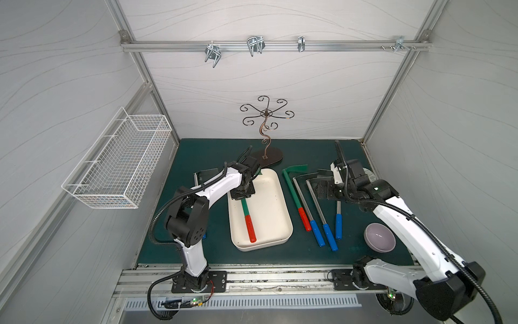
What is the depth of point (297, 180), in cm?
103.5
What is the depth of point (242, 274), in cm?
78.1
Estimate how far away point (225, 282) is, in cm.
74.9
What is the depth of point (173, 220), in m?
0.501
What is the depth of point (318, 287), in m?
0.744
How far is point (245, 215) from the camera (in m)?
0.847
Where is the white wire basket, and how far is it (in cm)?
(134, 145), 77.7 cm
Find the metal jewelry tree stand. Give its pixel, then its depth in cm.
(265, 112), 90.9 cm
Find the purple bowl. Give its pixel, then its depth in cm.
(382, 238), 83.6 cm
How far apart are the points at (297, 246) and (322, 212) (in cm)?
19.9
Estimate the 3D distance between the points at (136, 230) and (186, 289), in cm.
34.6
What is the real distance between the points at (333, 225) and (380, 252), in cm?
19.6
